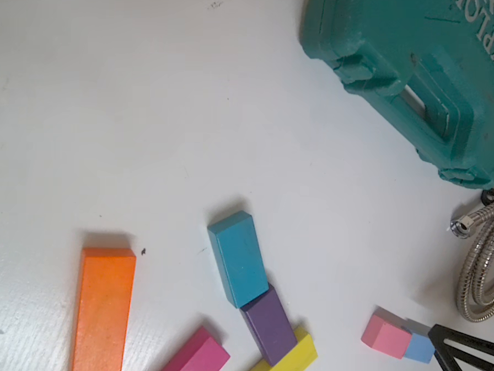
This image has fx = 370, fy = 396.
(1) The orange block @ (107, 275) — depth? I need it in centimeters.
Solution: Close to 21.1 cm.
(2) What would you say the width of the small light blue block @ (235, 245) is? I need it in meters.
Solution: I'd say 0.032 m.
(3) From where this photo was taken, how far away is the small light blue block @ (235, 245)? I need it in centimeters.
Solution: Around 25.4 cm.
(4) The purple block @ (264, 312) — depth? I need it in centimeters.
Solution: Estimated at 28.5 cm.
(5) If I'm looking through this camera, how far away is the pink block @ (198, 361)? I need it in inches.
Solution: About 10.2 in.
